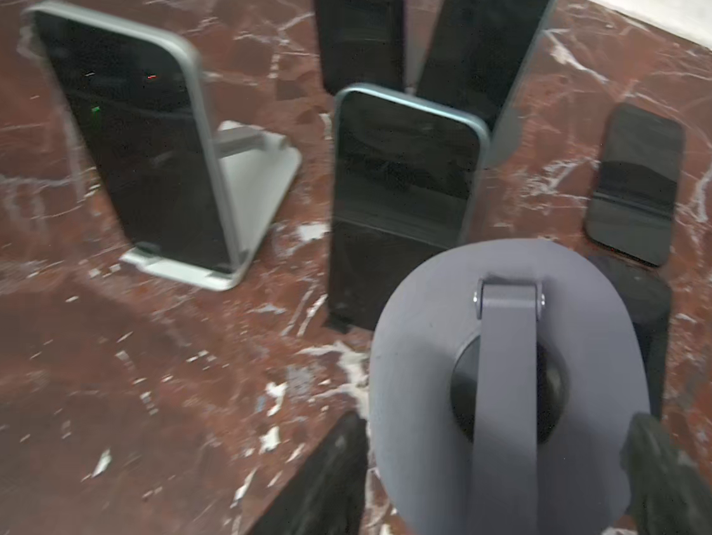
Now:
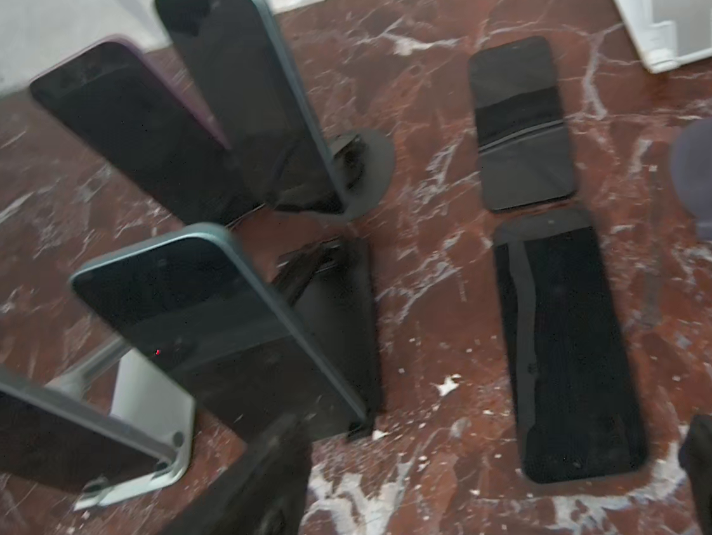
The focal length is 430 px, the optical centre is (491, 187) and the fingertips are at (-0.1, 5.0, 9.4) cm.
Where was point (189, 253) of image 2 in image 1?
[450, 133]
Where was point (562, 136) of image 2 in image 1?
[668, 217]
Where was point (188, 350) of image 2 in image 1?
[369, 212]
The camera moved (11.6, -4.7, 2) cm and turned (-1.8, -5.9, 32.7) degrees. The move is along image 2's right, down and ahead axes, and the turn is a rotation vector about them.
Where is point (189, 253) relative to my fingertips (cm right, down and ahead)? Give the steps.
Match in image 1: (450, 133)
Lens distortion: small
With the camera's turn undone = (450, 133) rotated by (1.8, 5.9, -32.7) degrees = (466, 139)
Disparity in x = 466 - 189 = 277 px
Pixels from centre = 466 - 491 = -25 px
Depth = (focal length * move right - pixels from centre * move ahead) / disparity = (430 * 11.6 - (-25) * 2) / 277 = (4988 - (-50)) / 277 = 5038 / 277 = 18.2 cm
Right of the camera ≈ -12.8 cm
Down from the camera ≈ 2.6 cm
Offset = (right, down, depth) - fingertips = (-12.8, 2.6, 18.2) - (-0.1, 5.0, 9.4) = (-12.7, -2.4, 8.8) cm
Would the fingertips close on that exact spot? no
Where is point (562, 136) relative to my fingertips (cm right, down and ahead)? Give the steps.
Match in image 1: (668, 217)
Lens distortion: small
With the camera's turn undone = (668, 217) rotated by (1.8, 5.9, -32.7) degrees = (704, 87)
Disparity in x = 704 - 562 = 142 px
Pixels from centre = 704 - 491 = 213 px
Depth = (focal length * move right - pixels from centre * move ahead) / disparity = (430 * 11.6 - 213 * 2) / 142 = (4988 - 426) / 142 = 4562 / 142 = 32.1 cm
Right of the camera ≈ 5.3 cm
Down from the camera ≈ -3.6 cm
Offset = (right, down, depth) - fingertips = (5.3, -3.6, 32.1) - (-0.1, 5.0, 9.4) = (5.4, -8.6, 22.7) cm
Would the fingertips close on that exact spot? no
